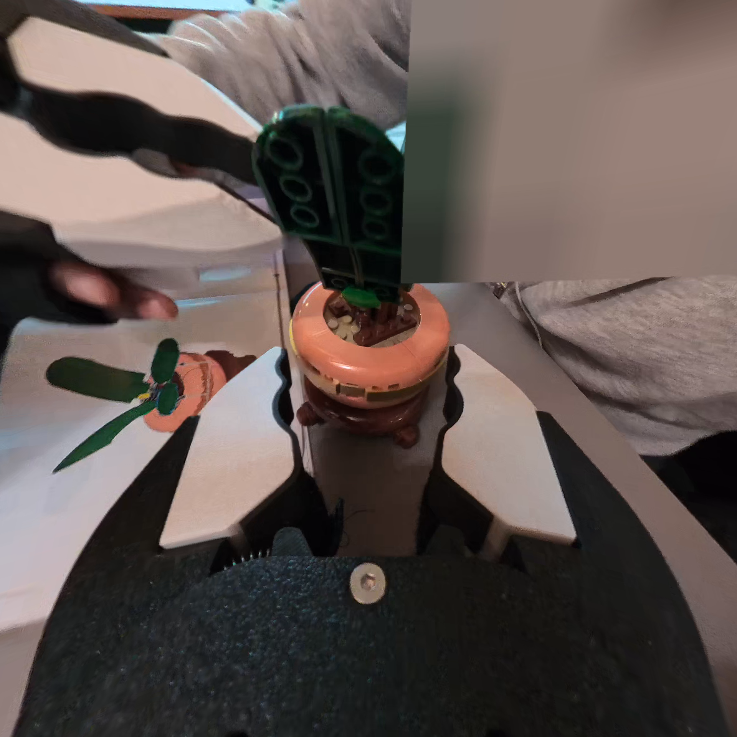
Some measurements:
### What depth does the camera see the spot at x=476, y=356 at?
4.5 inches

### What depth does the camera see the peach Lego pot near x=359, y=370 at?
5.2 inches

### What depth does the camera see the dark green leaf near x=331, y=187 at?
2.8 inches

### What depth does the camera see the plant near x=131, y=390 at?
7.8 inches

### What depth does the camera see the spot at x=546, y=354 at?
9.5 inches

